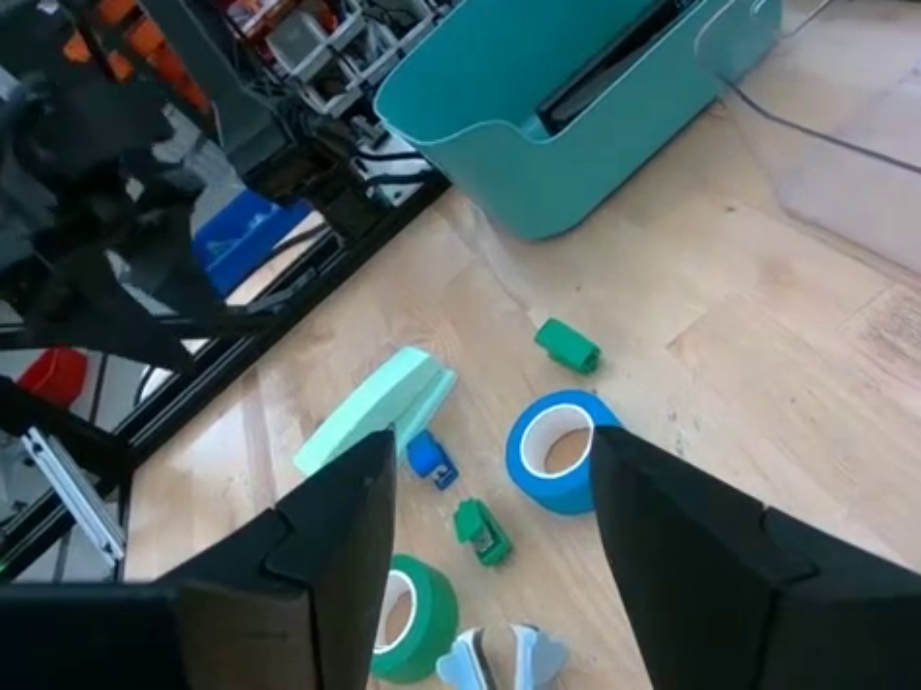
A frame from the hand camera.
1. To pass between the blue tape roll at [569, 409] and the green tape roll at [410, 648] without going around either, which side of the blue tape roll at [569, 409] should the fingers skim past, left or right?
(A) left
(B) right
(A)
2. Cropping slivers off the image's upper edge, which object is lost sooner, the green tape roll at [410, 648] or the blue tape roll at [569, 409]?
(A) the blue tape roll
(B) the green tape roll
(A)
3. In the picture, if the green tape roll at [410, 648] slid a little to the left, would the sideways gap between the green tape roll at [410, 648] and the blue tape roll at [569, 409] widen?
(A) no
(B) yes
(B)
